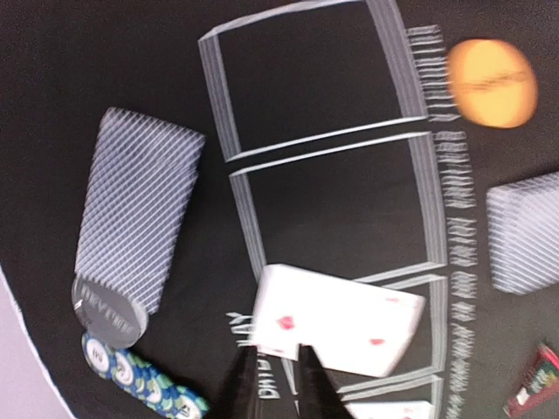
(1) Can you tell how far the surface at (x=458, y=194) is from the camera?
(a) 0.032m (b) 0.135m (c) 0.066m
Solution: (b) 0.135m
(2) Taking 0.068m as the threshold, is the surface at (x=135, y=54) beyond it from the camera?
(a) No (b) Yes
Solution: (b) Yes
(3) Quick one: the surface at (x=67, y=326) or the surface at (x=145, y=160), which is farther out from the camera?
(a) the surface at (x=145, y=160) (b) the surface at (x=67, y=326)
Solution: (b) the surface at (x=67, y=326)
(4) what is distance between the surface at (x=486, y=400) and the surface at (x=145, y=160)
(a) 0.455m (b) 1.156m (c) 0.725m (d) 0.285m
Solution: (d) 0.285m
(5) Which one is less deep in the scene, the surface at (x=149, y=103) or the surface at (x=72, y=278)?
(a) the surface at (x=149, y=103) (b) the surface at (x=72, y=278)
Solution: (a) the surface at (x=149, y=103)
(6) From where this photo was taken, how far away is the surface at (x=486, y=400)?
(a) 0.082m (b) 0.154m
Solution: (b) 0.154m
